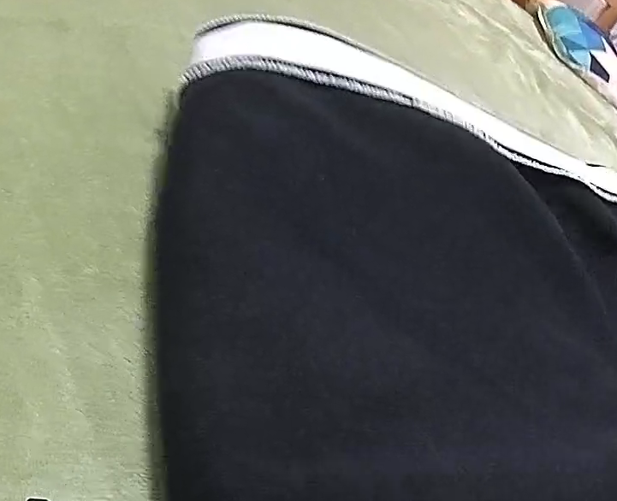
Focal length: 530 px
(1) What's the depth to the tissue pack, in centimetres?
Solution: tissue pack not visible
